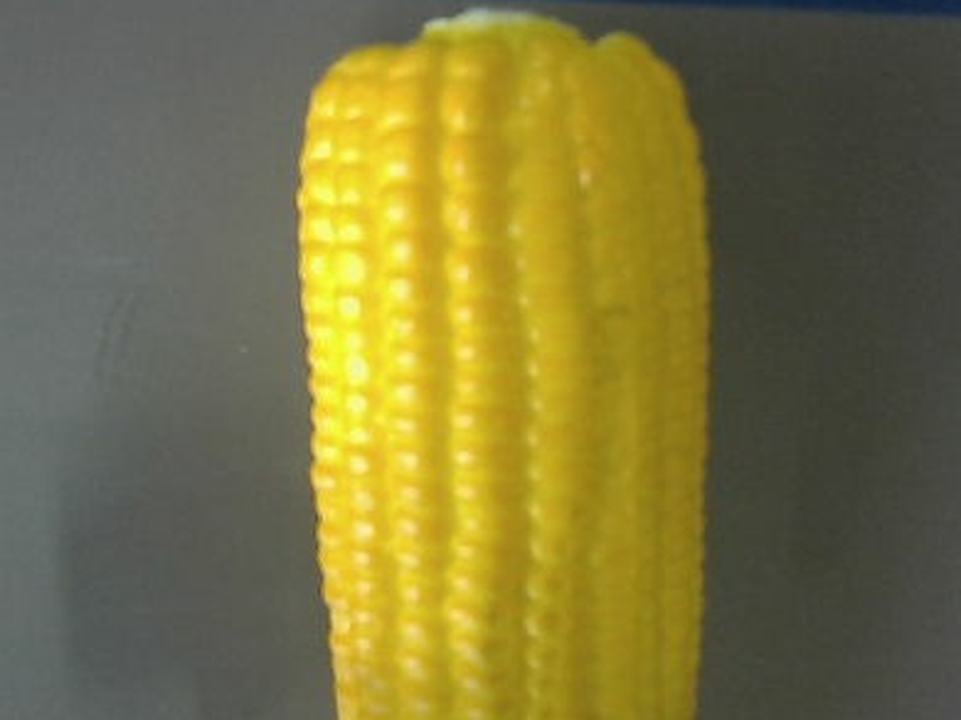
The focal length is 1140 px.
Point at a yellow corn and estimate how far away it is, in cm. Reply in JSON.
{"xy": [501, 196], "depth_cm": 12.3}
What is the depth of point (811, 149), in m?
0.171
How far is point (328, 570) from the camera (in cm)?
14.4
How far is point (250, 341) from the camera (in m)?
0.170
